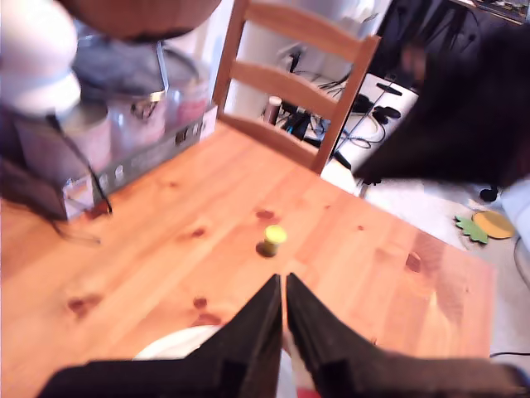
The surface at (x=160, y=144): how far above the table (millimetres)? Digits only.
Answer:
44
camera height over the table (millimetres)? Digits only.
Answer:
390
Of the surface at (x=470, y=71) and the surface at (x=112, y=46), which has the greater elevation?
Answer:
surface at (x=470, y=71)
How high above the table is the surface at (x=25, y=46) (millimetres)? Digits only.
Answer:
204
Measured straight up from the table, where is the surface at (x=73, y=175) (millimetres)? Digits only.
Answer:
63
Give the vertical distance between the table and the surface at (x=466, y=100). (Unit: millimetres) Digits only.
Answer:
323
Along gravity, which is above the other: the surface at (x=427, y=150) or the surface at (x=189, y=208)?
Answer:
surface at (x=427, y=150)
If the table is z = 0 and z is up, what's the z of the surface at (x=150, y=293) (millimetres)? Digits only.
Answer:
0
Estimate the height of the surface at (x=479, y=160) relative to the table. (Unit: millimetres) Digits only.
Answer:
293
